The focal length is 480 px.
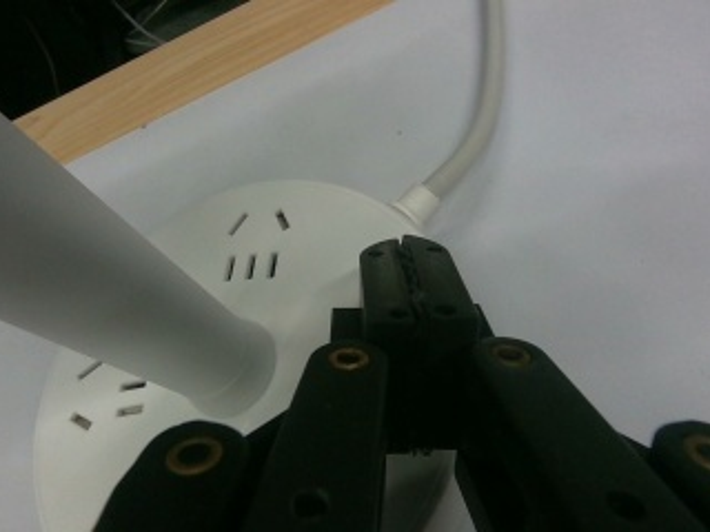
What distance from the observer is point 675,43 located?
0.539 ft

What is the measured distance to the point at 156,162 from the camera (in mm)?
213

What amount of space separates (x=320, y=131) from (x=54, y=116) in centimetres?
20.3

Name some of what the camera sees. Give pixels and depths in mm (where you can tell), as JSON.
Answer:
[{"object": "stem", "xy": [29, 256], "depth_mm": 61}, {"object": "thick white cable", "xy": [482, 123]}]

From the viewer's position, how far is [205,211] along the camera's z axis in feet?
0.484

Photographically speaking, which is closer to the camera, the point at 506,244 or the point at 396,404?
the point at 396,404

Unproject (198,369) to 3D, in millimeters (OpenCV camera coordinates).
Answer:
(-31, 21, 96)

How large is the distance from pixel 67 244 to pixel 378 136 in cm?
13.6

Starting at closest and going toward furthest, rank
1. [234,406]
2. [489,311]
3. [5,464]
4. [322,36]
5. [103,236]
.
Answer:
[103,236] < [234,406] < [489,311] < [5,464] < [322,36]

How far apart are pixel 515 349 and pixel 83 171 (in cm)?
22.3

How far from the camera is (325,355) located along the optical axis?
7.4 centimetres

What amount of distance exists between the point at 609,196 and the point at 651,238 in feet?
0.058

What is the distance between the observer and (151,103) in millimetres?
268

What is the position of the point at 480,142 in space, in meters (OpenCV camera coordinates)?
(0.043, -0.042, 0.164)

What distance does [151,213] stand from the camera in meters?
0.199

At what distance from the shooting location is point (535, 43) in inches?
7.20

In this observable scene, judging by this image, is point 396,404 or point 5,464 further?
point 5,464

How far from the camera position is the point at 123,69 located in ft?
0.978
